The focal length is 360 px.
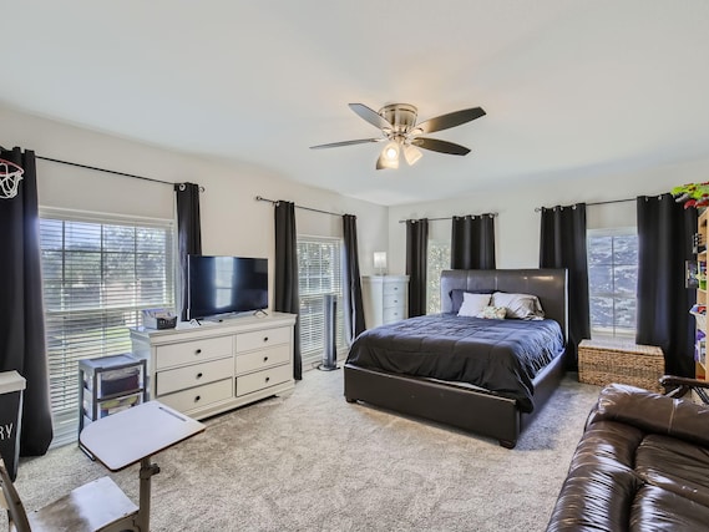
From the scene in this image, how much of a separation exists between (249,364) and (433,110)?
9.08 feet

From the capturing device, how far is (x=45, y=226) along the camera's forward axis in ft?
9.09

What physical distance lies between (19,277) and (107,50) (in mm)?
1702

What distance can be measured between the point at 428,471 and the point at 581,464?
102 cm

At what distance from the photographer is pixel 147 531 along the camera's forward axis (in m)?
1.50

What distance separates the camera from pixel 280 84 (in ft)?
7.23

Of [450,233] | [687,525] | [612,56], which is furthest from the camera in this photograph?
[450,233]

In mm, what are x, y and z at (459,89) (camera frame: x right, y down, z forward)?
(649, -1096, 2238)

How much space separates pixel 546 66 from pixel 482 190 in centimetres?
315

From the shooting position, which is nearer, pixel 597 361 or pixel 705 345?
pixel 705 345

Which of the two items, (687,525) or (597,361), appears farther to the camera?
(597,361)

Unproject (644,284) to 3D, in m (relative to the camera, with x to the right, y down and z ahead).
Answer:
(3.28, 0.21, 4.05)

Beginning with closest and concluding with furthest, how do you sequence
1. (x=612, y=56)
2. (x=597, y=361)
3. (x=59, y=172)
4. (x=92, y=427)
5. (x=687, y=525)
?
(x=687, y=525), (x=92, y=427), (x=612, y=56), (x=59, y=172), (x=597, y=361)

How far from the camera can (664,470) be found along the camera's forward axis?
1.56 metres

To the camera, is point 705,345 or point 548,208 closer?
point 705,345

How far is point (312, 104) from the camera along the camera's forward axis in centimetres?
246

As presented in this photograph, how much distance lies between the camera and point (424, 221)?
583 cm

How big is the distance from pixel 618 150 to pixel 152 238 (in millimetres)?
4439

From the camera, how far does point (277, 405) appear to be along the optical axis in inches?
140

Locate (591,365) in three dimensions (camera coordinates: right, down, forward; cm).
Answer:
(266, 112, 405)

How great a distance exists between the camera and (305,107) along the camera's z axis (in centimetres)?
252

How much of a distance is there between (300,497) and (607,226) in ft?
14.7

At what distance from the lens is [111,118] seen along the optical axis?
2724 mm
